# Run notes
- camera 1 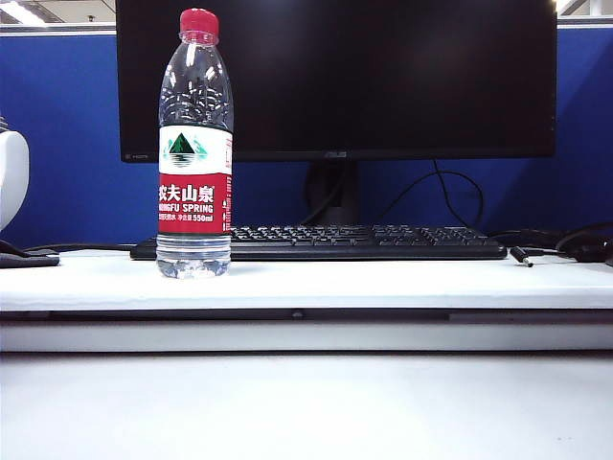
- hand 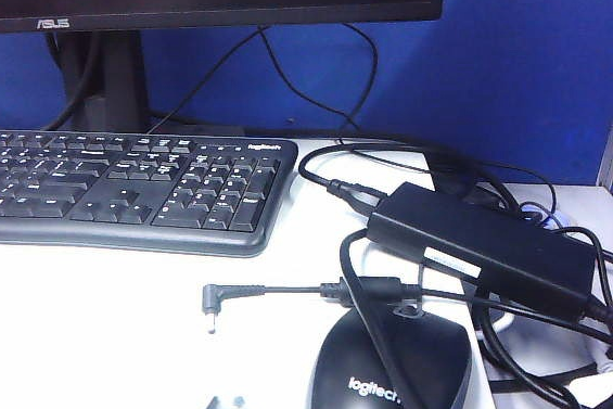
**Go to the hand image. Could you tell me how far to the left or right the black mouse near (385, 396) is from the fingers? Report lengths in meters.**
0.052 m right, more or less.

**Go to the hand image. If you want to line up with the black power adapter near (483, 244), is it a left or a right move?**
Right, no doubt.

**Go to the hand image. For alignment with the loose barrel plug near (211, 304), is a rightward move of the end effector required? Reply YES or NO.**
NO

